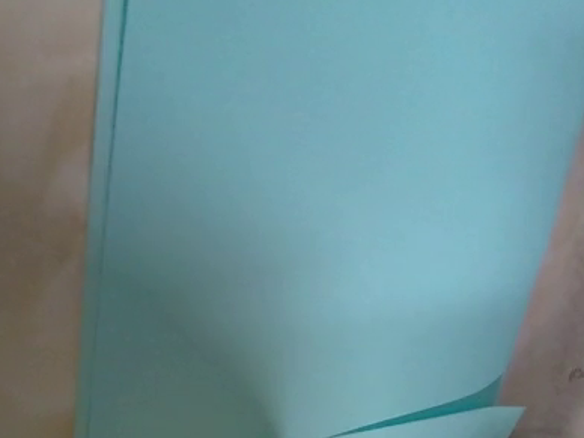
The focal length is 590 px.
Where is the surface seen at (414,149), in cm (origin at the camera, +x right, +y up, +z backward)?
(1.9, 1.1, -9.6)

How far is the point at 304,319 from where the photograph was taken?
0.291 feet

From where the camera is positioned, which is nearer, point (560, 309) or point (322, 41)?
point (322, 41)

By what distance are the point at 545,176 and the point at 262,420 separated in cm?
7.9

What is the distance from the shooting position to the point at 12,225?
5.7 cm

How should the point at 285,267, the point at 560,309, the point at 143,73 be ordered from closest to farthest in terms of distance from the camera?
the point at 143,73 → the point at 285,267 → the point at 560,309

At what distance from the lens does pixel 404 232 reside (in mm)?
99

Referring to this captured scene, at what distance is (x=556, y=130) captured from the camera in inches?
4.85

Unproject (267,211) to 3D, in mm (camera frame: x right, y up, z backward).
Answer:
(-3, 1, -79)

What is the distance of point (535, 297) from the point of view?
0.450ft

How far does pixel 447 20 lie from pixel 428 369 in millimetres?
64

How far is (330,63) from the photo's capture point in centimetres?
8.0

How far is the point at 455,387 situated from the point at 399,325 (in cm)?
3.1

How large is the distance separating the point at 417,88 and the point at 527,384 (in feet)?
0.30

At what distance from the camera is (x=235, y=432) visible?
0.09 m

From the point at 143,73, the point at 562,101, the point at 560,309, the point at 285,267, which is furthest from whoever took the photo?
the point at 560,309

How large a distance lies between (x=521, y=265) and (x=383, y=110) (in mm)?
60

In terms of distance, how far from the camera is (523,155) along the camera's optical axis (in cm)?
11.8

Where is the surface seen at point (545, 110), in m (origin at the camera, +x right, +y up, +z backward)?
(0.049, 0.021, -0.119)

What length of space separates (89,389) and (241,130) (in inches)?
1.39

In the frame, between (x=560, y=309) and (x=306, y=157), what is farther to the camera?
(x=560, y=309)

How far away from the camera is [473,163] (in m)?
0.11

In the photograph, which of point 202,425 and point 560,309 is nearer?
point 202,425
